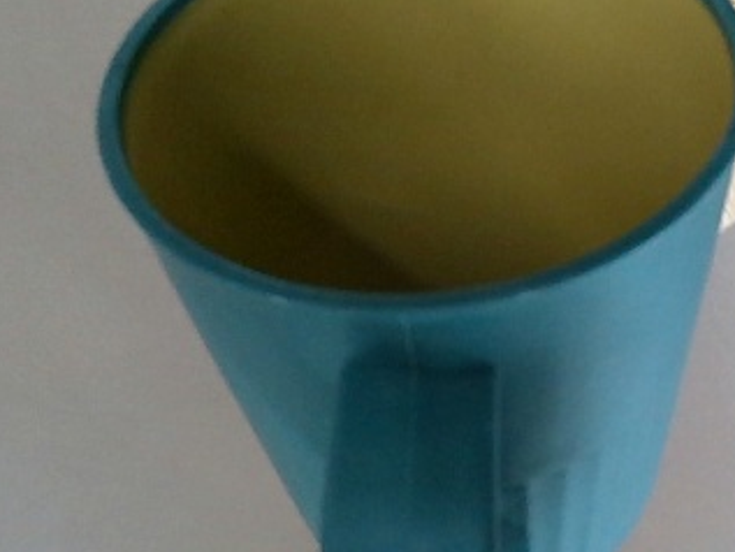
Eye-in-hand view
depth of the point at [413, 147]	16.7 centimetres
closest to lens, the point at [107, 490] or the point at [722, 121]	the point at [722, 121]
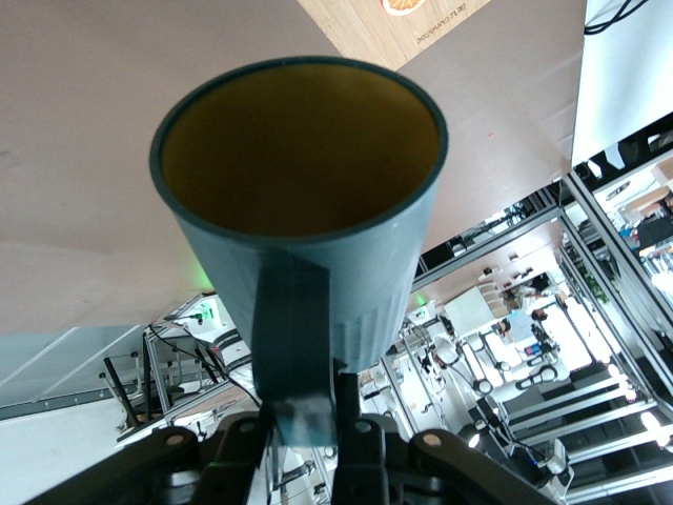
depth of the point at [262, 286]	9.5 centimetres
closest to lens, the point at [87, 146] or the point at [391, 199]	the point at [391, 199]
